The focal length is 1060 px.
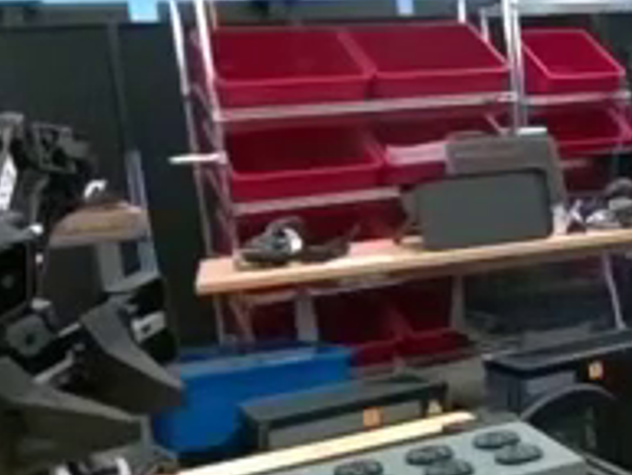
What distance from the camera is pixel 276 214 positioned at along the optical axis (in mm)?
3464

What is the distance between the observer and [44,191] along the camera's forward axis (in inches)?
34.93

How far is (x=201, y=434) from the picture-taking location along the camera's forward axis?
258.0 centimetres

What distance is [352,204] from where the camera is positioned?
11.514 ft

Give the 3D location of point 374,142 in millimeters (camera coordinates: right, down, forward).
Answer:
(215, -322, 3762)

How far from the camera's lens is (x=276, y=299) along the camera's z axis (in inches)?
129.29

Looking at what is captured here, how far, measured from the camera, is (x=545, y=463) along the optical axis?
679 millimetres

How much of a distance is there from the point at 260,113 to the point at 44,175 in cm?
270.6

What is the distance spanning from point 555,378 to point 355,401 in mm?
479

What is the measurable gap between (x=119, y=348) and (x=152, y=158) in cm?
330.8

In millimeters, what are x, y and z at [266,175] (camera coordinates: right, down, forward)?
(-133, -190, 3537)

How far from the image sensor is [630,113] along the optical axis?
13.633 feet

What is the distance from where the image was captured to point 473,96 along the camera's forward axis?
3.757m

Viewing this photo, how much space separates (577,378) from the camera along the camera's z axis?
2498 mm

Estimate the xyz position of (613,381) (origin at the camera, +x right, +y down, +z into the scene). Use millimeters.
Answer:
(721, 349, 2513)
